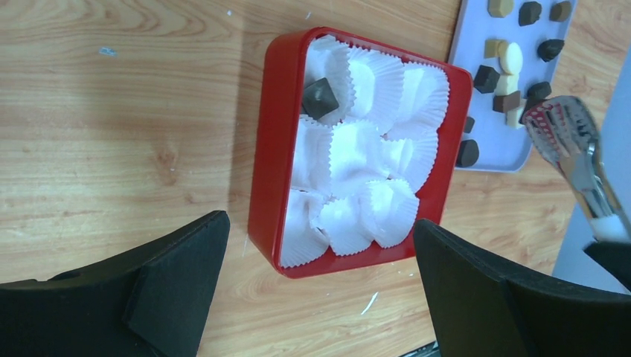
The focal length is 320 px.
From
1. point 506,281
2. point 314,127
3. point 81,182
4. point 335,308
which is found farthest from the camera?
point 335,308

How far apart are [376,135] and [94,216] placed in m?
0.226

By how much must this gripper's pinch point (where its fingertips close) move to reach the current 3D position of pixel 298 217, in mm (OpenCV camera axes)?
(-19, 12, 129)

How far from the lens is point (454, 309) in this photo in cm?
10.2

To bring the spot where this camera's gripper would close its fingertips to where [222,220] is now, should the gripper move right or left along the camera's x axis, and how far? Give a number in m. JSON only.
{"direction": "left", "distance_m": 0.043}

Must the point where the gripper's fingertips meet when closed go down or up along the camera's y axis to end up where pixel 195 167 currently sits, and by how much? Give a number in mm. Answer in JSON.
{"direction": "up", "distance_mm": 29}

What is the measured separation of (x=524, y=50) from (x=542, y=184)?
0.849ft

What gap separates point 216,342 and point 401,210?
220mm

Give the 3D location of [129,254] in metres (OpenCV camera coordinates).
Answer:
(-0.056, 0.021, 0.093)

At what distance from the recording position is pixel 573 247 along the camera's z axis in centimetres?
72.7

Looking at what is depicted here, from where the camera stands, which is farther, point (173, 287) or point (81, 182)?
point (81, 182)

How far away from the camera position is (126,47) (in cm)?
20.0

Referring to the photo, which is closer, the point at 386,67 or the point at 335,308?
the point at 386,67

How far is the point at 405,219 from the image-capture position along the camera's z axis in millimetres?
339

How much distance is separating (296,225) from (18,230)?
0.185m

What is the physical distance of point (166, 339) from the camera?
0.092 metres

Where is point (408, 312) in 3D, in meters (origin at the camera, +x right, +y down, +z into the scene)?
(0.122, 0.184, 0.448)

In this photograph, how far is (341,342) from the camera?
0.390 metres

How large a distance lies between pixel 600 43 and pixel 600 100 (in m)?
0.117

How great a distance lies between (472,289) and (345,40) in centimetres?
20.6

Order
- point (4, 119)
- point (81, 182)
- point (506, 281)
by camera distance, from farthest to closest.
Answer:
point (81, 182)
point (4, 119)
point (506, 281)

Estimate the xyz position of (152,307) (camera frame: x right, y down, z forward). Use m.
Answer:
(-0.045, 0.033, 0.084)

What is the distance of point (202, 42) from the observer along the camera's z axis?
0.728ft

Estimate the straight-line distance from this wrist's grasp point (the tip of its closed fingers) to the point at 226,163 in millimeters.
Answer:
133

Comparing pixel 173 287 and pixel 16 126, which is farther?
pixel 16 126

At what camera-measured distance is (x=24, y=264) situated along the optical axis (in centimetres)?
20.3

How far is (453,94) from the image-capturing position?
0.308 meters
